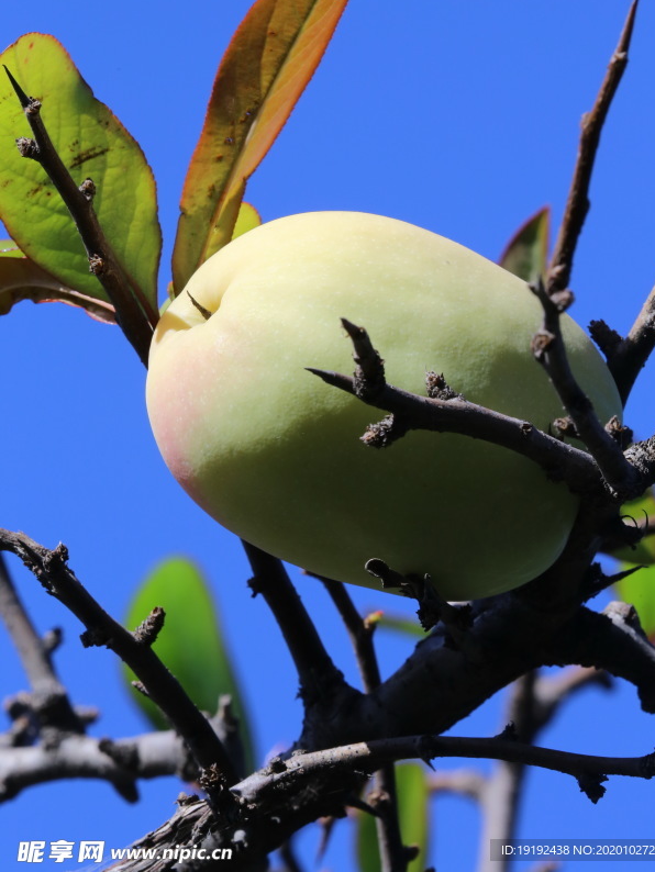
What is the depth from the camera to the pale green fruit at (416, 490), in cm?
90.4
